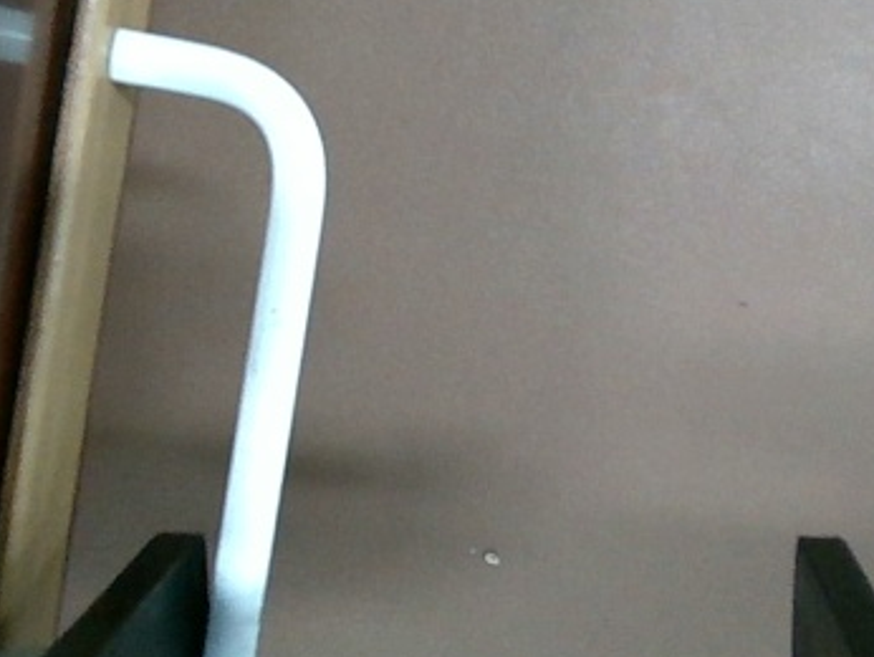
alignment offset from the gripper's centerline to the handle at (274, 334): 2.8 centimetres left, 5.0 centimetres up
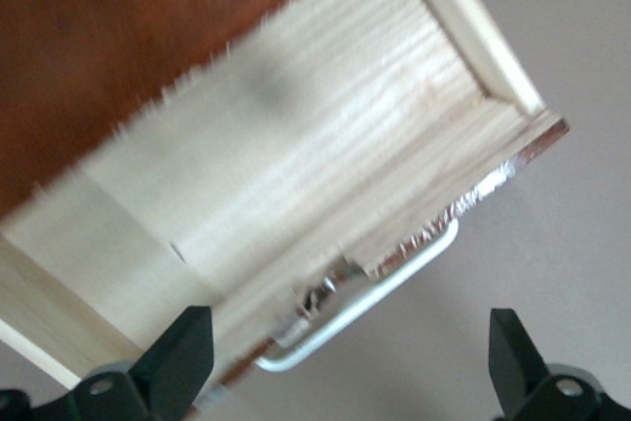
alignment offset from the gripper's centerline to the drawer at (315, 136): 3.3 centimetres left, 6.1 centimetres up
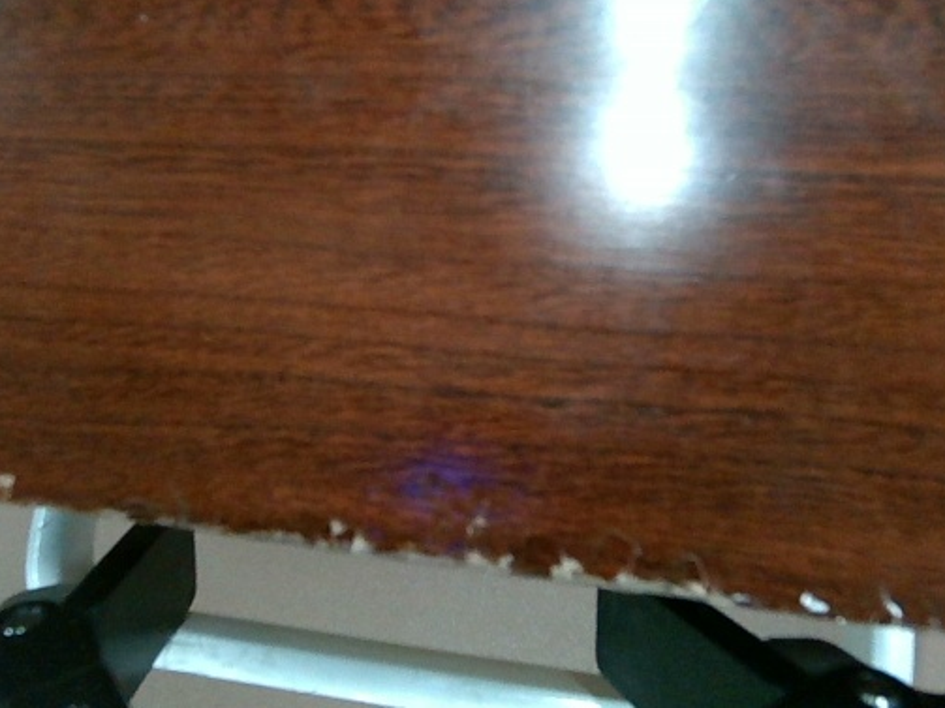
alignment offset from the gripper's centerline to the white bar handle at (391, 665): 0.2 centimetres left, 1.4 centimetres down
